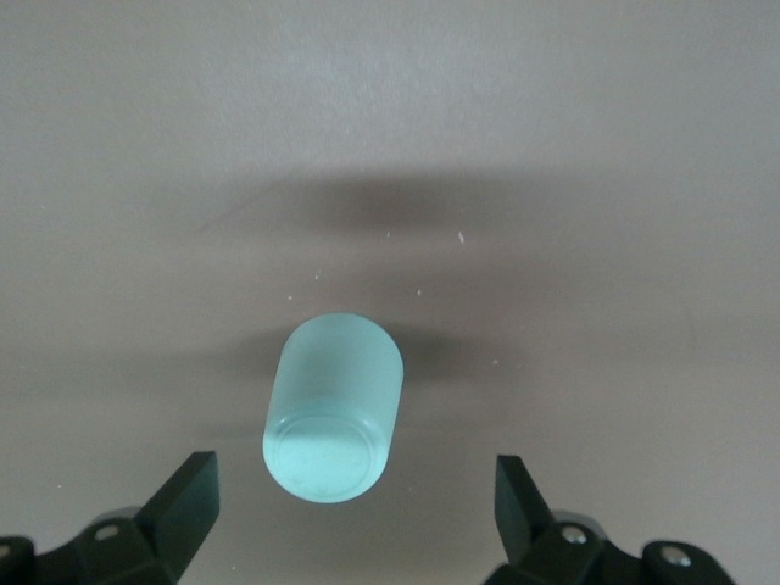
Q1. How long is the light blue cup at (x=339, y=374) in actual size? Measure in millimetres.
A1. It's 103 millimetres long.

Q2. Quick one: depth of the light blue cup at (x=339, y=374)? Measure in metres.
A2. The light blue cup at (x=339, y=374) sits about 0.222 metres away.

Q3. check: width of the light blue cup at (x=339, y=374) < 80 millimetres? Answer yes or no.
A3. yes

